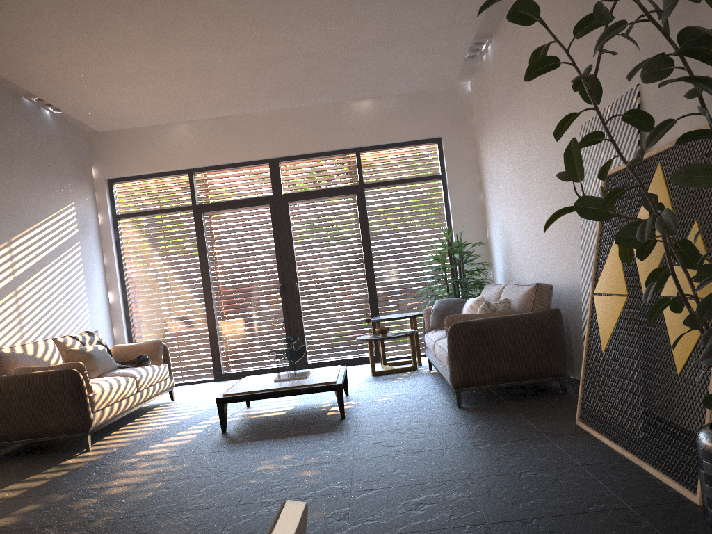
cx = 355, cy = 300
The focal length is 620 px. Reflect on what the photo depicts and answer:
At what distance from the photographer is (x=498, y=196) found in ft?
23.8

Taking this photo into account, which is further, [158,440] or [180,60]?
[180,60]

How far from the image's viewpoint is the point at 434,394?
5606mm

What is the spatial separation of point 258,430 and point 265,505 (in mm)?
1839

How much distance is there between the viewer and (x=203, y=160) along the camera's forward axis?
27.0 feet

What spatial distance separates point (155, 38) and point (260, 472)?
388 centimetres

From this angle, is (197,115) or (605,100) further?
(197,115)

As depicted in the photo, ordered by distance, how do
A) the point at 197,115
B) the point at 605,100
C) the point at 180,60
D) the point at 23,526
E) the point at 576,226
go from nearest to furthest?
the point at 23,526 < the point at 605,100 < the point at 576,226 < the point at 180,60 < the point at 197,115

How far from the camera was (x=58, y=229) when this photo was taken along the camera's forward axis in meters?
7.13

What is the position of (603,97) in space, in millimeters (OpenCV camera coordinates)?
(1613, -1322, 4006)

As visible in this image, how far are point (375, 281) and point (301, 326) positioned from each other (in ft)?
3.83

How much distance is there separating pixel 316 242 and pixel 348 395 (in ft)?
9.59

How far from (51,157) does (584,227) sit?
235 inches

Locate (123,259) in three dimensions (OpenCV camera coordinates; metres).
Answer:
(-3.18, -0.56, 8.42)

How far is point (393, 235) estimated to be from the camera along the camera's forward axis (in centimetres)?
838

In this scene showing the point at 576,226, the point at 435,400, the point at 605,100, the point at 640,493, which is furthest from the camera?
the point at 435,400

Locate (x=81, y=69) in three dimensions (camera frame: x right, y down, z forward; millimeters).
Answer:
(-2607, -2196, 5853)

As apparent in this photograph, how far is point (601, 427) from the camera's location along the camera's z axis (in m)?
3.63

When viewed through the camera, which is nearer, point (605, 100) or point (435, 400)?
point (605, 100)

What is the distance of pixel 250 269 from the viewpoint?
843 cm

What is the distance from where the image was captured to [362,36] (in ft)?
19.3

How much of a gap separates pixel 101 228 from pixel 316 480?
6.08 meters

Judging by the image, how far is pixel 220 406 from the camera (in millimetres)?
5049
